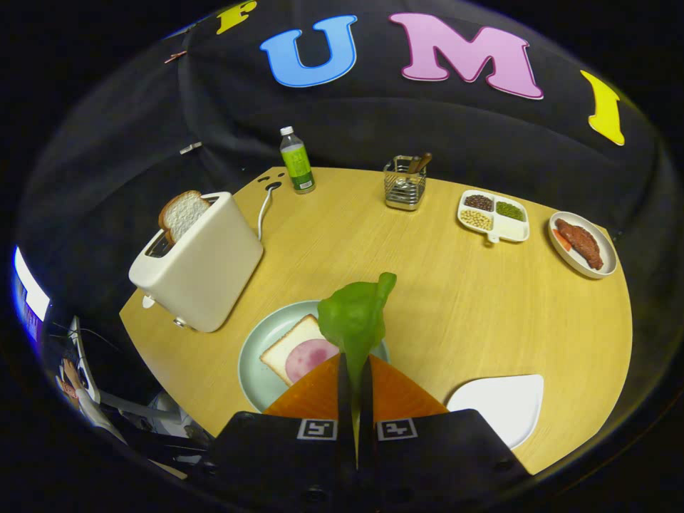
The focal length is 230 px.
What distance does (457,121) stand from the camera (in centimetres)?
45.0

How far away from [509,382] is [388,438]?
0.873 feet

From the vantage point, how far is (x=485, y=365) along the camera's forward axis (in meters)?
0.227

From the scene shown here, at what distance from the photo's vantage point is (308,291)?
370 millimetres

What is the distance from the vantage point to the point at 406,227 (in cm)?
45.1

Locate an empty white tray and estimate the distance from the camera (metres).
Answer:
(501, 407), 0.173 metres

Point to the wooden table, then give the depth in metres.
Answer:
[466, 306], 0.299 metres

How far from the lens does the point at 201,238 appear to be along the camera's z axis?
28.9 centimetres

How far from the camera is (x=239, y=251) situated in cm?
37.2

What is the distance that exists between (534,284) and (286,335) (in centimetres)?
40.0

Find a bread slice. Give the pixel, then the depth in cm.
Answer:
(182, 214), 28.6 cm

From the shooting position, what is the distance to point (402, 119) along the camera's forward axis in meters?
0.516

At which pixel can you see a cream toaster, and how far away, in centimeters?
[199, 266], 28.9 centimeters

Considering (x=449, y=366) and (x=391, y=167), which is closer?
(x=449, y=366)

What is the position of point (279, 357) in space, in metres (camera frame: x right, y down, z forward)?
(-0.080, 0.142, 0.259)

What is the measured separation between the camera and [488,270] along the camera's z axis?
337 mm

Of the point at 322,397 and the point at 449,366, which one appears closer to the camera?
the point at 322,397

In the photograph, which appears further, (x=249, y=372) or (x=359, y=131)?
(x=359, y=131)

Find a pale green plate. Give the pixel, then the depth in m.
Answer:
(256, 371), 0.259 m

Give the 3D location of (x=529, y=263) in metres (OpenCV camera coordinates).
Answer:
(0.341, 0.010, 0.326)

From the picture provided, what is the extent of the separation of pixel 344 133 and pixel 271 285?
55.5cm

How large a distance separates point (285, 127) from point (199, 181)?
511mm
